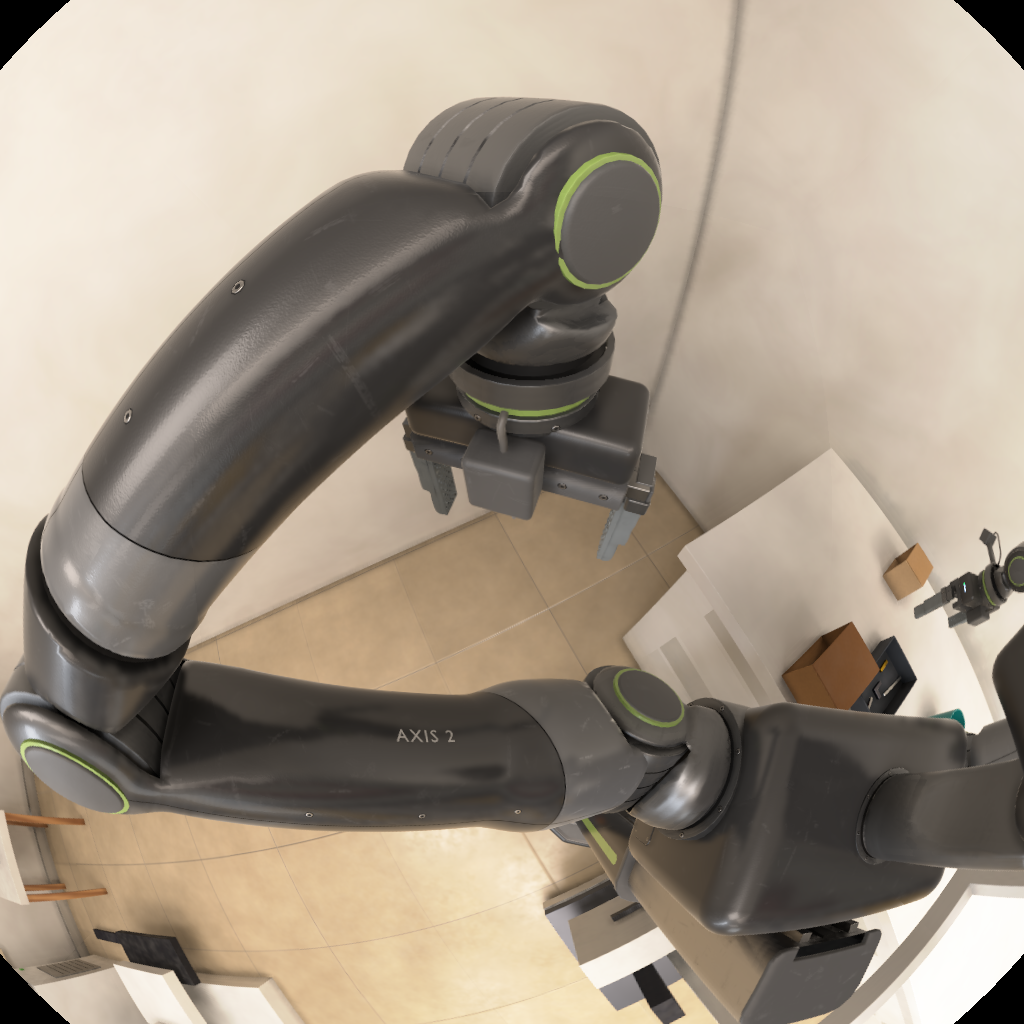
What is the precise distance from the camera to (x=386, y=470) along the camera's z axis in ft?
4.284

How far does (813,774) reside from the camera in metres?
0.185

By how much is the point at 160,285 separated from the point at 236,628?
157.2 centimetres

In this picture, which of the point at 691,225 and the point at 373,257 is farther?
the point at 691,225

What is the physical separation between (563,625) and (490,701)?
1.408 meters

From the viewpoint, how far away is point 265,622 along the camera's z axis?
1582 millimetres

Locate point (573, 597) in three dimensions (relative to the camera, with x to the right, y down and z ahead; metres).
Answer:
(0.252, 0.350, 1.631)

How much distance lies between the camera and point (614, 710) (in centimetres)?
25.0

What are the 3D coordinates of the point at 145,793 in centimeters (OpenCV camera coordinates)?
(-15.4, 11.8, 9.1)

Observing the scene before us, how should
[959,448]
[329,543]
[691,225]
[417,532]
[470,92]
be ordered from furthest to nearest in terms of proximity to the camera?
[417,532] > [329,543] > [691,225] > [959,448] > [470,92]

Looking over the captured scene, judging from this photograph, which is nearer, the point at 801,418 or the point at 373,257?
the point at 373,257

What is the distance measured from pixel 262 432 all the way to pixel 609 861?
0.802 metres

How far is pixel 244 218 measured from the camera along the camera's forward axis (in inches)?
20.24

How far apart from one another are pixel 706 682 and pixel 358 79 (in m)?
1.629

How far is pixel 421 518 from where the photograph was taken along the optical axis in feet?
5.338

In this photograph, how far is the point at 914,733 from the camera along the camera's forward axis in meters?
0.181

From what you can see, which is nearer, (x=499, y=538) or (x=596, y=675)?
(x=596, y=675)

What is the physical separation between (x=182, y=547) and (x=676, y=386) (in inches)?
67.75

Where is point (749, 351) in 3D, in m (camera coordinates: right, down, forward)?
(0.774, -0.523, 1.102)

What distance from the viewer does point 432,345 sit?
90 mm

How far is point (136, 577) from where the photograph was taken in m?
0.075

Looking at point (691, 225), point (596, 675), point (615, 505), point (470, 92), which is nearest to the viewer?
point (615, 505)

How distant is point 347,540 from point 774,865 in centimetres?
157.6
